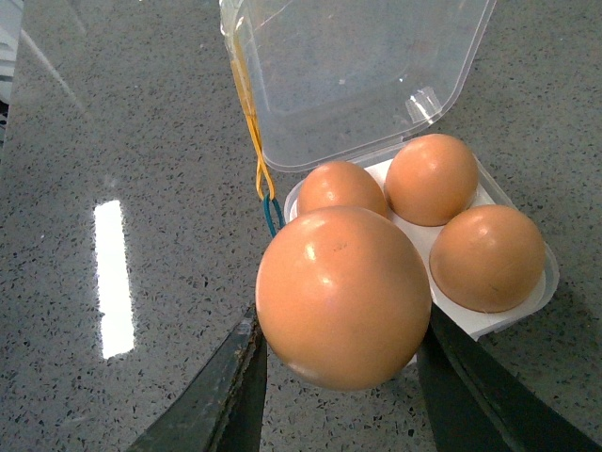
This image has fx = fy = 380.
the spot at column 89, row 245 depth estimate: 23.0 centimeters
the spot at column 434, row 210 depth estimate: 16.8 centimeters
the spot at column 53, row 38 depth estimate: 36.8 centimeters
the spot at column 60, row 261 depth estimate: 22.7 centimeters
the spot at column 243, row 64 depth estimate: 13.0 centimeters
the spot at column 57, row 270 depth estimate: 22.3 centimeters
